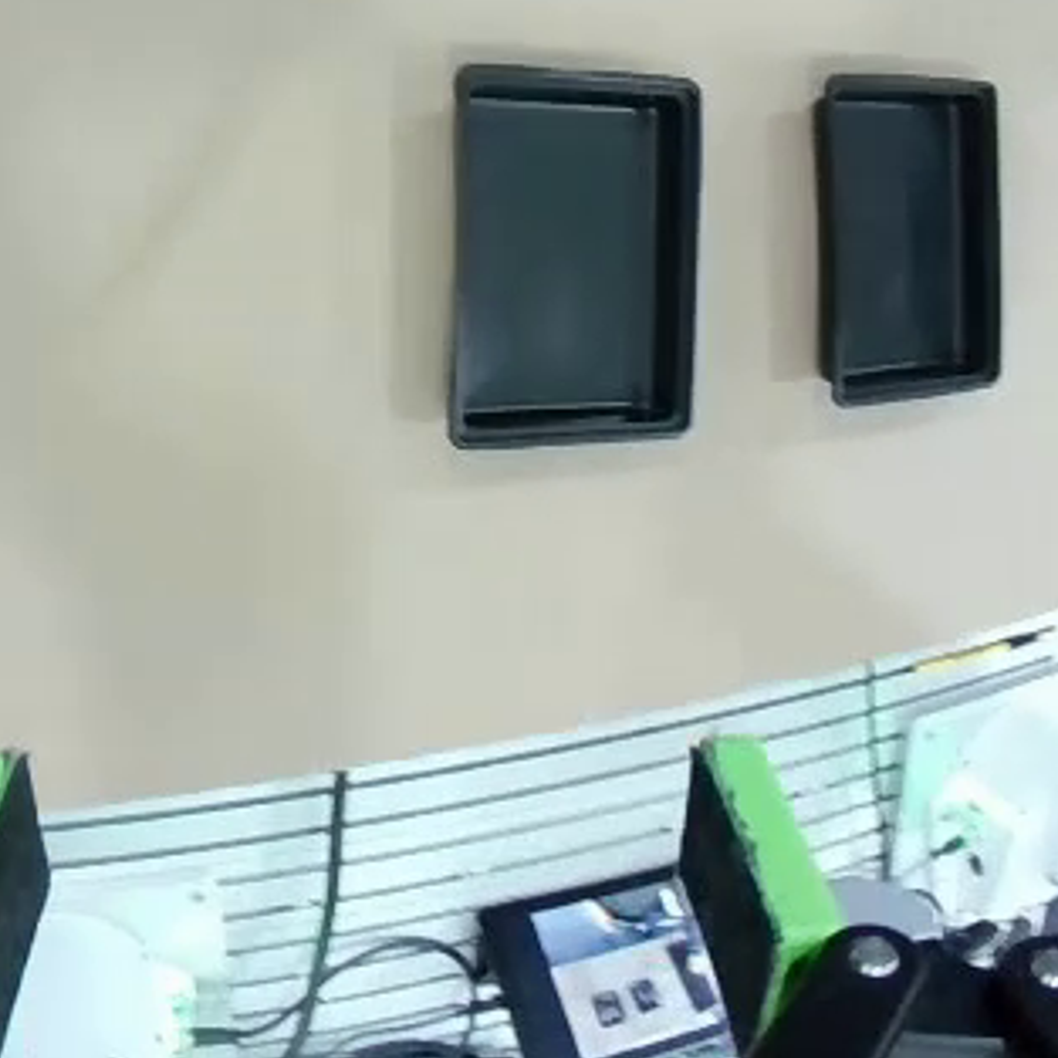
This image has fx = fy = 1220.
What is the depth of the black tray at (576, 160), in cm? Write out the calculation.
True size ≈ 18.8 cm
Edges: (571, 439), (579, 74)
Size in the image = sqrt((579 - 571)^2 + (439 - 74)^2) = 365 px
Distance from the camera = focal length * true size / size in the image = 1220 * 18.8 / 365 = 62.8 cm
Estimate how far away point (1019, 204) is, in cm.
71.8
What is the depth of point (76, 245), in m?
0.56
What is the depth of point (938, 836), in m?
0.93
